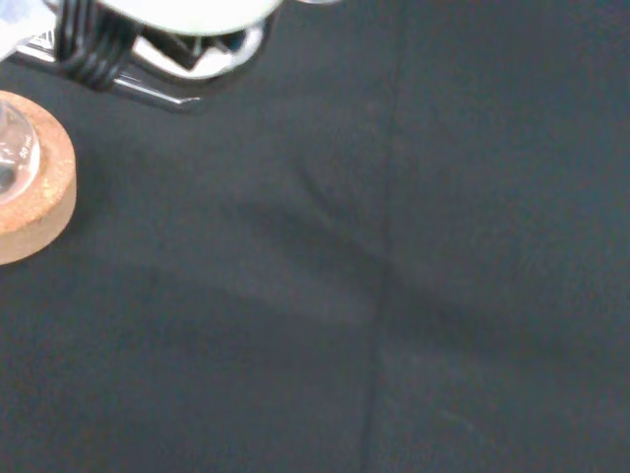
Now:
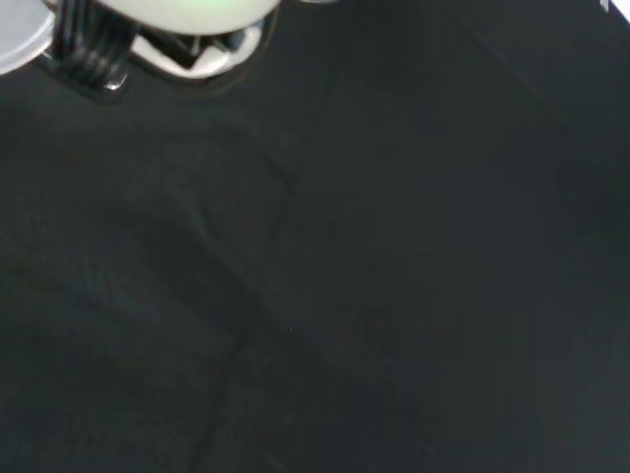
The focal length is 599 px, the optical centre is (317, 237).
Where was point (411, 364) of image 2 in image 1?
[581, 294]
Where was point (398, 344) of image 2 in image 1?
[558, 277]
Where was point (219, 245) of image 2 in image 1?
[336, 218]
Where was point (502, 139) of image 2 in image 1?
[607, 50]
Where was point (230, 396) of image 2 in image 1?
[391, 359]
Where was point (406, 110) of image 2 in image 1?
[490, 49]
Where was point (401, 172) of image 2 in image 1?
[505, 108]
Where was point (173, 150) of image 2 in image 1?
[269, 142]
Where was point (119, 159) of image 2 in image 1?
[222, 162]
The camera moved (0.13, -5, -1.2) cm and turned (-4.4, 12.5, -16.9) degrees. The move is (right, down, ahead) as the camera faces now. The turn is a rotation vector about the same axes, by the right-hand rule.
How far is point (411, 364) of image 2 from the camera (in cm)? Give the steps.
In image 1: (581, 294)
Lens distortion: small
With the camera's turn undone = (581, 294) rotated by (4.4, -12.5, 16.9) degrees = (418, 297)
Shift in y = 297 − 364 = -67 px
Pixels from centre = 297 − 237 = 60 px
Depth = (focal length × move down − pixels from centre × move ahead) / shift = (599 × (-5) − 60 × (-1.2)) / (-67) = (-2995 − (-72)) / (-67) = -2923 / (-67) = 43.6 cm
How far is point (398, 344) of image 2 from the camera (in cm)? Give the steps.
In image 1: (558, 277)
Lens distortion: small
With the camera's turn undone = (558, 277) rotated by (4.4, -12.5, 16.9) degrees = (403, 276)
Shift in y = 276 − 344 = -68 px
Pixels from centre = 276 − 237 = 39 px
Depth = (focal length × move down − pixels from centre × move ahead) / shift = (599 × (-5) − 39 × (-1.2)) / (-68) = (-2995 − (-46.8)) / (-68) = -2948.2 / (-68) = 43.4 cm
